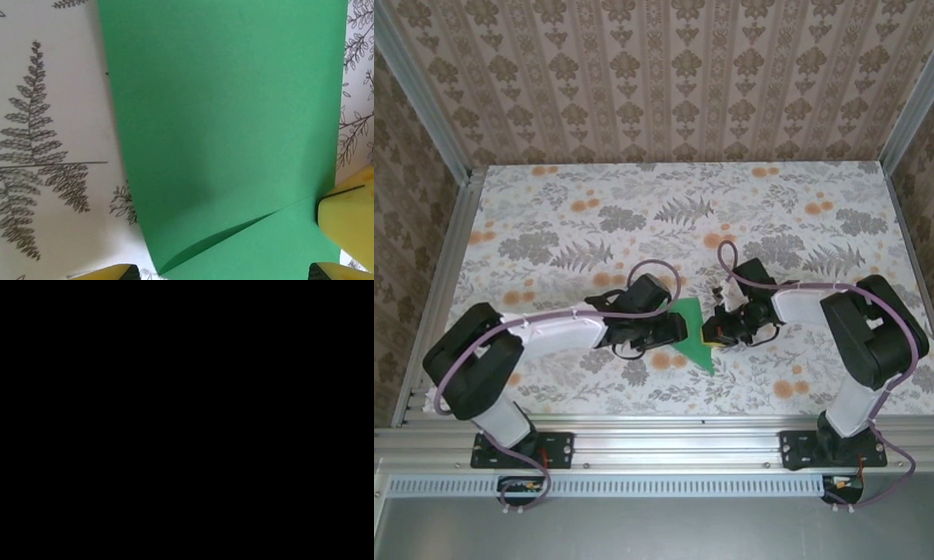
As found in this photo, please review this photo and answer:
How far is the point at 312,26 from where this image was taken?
122 millimetres

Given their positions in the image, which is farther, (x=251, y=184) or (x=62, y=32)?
(x=251, y=184)

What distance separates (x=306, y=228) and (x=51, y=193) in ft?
0.352

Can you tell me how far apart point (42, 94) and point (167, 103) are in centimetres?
3.6

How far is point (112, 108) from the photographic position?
99 mm

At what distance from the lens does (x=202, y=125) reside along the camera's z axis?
111 mm

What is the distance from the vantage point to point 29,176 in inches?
3.67

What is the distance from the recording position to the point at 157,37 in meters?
0.100

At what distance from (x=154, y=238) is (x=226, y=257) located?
3.3cm

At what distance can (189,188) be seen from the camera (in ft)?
0.370

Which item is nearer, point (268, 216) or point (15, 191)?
point (15, 191)

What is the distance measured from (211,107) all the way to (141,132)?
2.6 cm

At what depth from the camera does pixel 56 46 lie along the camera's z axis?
3.58 inches

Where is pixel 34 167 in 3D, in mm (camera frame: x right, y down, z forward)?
(-43, 8, 93)

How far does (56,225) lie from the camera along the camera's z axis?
0.322ft

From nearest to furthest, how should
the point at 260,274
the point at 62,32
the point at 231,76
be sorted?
the point at 62,32 → the point at 231,76 → the point at 260,274

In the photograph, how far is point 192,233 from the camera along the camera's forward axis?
0.117m

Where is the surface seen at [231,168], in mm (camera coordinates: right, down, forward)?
(17, 11, 118)

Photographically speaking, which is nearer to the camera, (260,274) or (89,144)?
(89,144)

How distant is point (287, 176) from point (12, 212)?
98 millimetres

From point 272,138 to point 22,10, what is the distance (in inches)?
3.52

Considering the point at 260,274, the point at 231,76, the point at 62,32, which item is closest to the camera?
the point at 62,32

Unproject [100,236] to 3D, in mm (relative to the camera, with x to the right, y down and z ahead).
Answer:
(-28, 31, 104)
